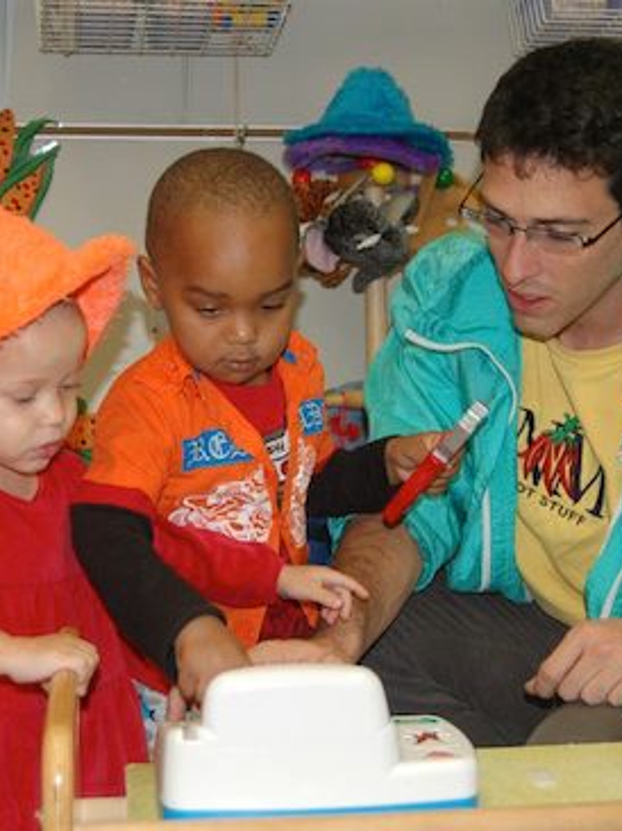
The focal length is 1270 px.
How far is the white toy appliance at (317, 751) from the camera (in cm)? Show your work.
Endpoints: (157, 757), (472, 744)
Actual size: about 22.9 cm
Size in pixels = sqrt((472 - 157)^2 + (757 - 744)^2) = 315 px
Depth = focal length * actual size / size in pixels = 1270 * 22.9 / 315 = 92.3 cm
